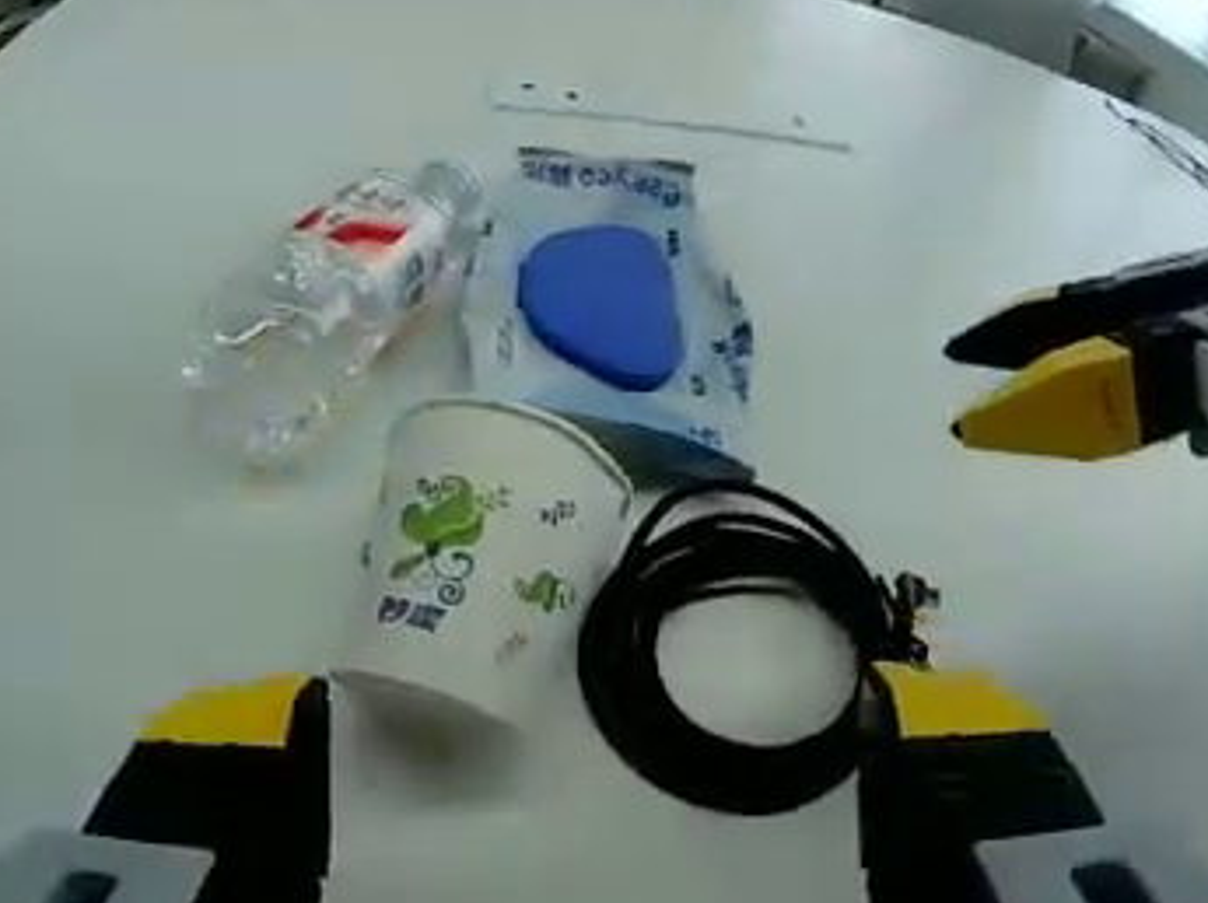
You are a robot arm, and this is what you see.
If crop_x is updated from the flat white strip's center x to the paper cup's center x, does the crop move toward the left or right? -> Left.
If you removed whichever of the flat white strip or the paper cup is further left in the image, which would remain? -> The flat white strip.
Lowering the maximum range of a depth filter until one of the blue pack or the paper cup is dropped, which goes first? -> The blue pack.
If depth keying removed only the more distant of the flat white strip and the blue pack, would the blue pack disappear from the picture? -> No.
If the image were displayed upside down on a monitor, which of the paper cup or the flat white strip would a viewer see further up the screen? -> The paper cup.
